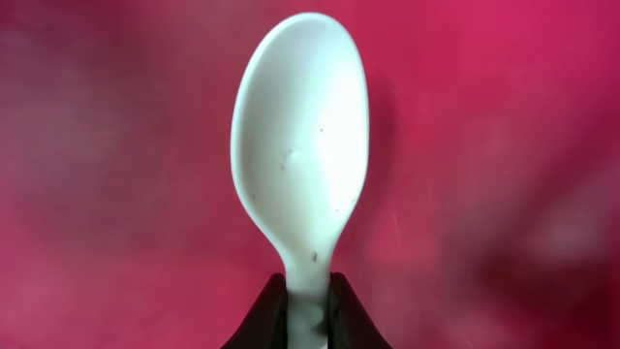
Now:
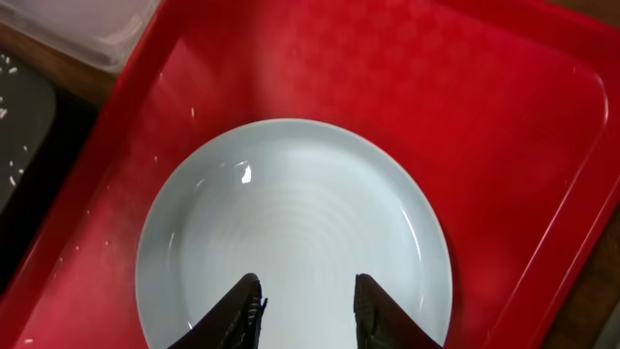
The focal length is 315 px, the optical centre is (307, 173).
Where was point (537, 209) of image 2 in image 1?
out of view
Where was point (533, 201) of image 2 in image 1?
out of view
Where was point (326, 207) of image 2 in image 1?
out of view
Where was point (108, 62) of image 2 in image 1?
out of view
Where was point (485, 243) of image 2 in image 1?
out of view
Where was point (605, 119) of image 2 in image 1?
out of view
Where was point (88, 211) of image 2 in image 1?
out of view
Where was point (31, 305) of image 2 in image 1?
out of view
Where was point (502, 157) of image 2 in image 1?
out of view
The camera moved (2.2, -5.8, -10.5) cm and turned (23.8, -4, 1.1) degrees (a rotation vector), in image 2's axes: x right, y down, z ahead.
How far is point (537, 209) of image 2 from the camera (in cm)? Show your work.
Same point in image 1: out of view, so can't triangulate
Depth ≈ 18.0 cm
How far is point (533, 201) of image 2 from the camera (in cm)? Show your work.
Same point in image 1: out of view, so can't triangulate
Depth ≈ 18.1 cm
